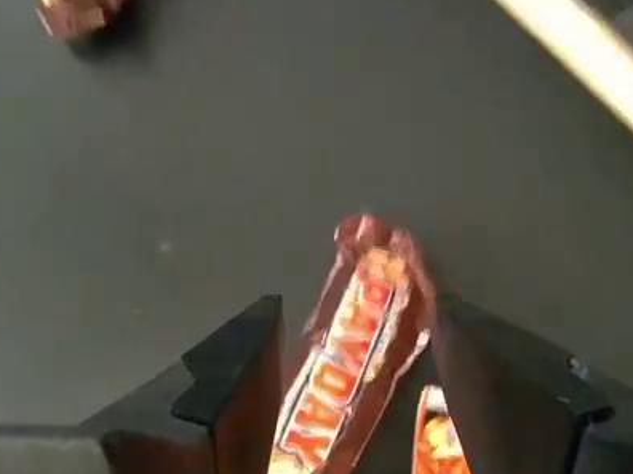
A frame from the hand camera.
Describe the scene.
A wrapped PayDay candy bar lies on a dark grey surface between two black gripper jaws. Part of an orange wrapper shows at the bottom edge, and a brownish item is cut off at the top left. A pale strip crosses the top right corner.
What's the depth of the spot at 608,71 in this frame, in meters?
0.181
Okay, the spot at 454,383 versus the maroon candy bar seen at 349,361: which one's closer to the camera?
spot at 454,383
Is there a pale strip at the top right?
Yes, there is.
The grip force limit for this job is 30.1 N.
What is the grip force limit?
The grip force limit is 30.1 N.
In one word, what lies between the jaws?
Candy
